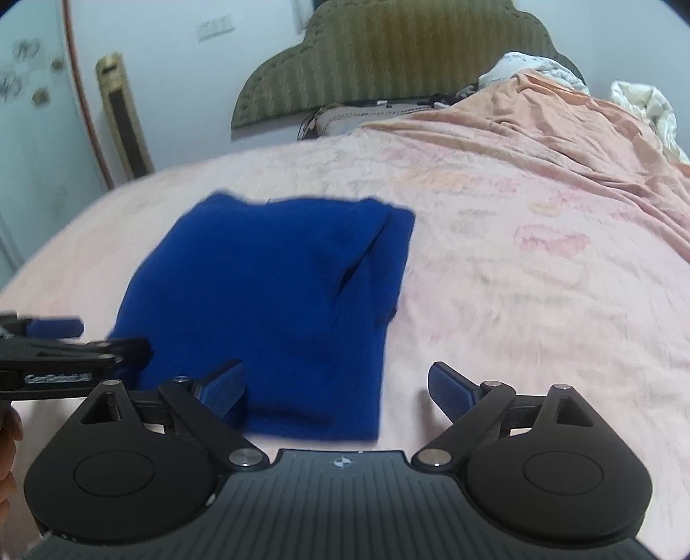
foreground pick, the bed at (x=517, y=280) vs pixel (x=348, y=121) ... The bed at (x=517, y=280).
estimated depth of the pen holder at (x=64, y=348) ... Not visible.
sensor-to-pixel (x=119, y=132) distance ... 0.975 m.
